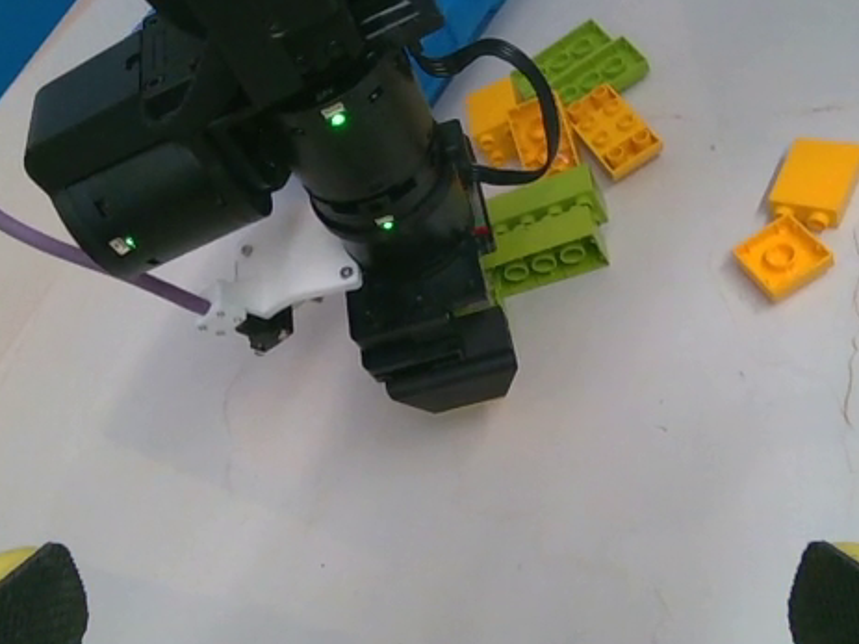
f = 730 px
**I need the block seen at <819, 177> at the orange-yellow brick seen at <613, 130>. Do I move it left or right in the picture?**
left

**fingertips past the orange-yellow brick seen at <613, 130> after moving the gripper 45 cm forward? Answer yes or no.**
yes

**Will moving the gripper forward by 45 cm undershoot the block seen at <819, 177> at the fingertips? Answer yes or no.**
no

